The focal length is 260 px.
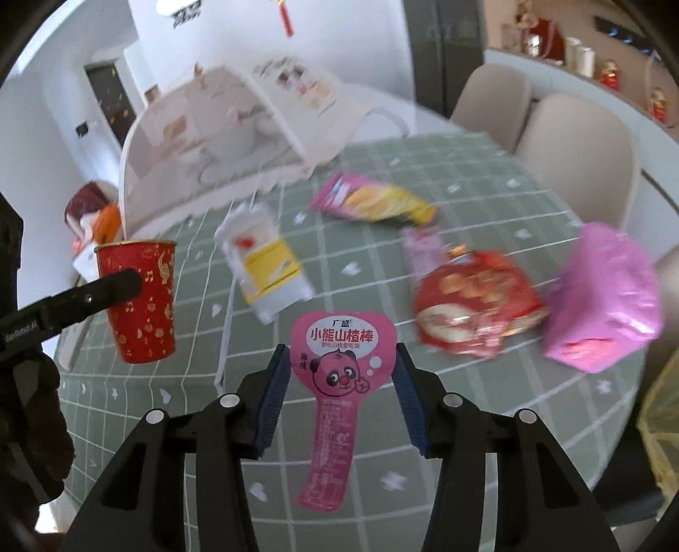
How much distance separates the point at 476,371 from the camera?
170 mm

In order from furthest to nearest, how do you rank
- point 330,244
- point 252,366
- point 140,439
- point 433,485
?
point 330,244
point 252,366
point 433,485
point 140,439

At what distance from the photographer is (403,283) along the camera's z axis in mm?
230

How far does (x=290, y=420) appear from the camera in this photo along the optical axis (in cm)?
17.5

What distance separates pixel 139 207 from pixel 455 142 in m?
0.63

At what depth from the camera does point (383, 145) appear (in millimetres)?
400

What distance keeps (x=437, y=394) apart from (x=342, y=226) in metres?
0.24

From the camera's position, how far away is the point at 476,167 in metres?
0.33

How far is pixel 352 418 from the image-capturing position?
99 millimetres

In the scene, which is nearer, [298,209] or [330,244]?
[330,244]

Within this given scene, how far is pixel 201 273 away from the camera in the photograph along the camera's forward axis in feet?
0.94

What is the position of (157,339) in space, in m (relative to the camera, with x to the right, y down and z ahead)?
(-0.125, 0.037, 0.146)

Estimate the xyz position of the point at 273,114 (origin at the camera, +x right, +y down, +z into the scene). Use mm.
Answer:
(-108, -276, 350)

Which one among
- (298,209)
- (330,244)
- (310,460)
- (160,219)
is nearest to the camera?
(310,460)

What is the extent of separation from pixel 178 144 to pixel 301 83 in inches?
12.31

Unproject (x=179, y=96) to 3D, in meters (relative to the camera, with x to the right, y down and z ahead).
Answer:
(-0.360, -0.424, 0.388)

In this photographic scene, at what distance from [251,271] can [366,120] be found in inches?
18.71

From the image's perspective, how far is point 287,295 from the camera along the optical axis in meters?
0.23

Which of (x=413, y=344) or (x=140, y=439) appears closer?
(x=140, y=439)

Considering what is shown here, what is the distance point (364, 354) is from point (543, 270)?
221 millimetres

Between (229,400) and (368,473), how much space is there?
0.412 feet

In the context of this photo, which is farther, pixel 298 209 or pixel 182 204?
pixel 182 204

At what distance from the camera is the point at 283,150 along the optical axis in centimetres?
47.0
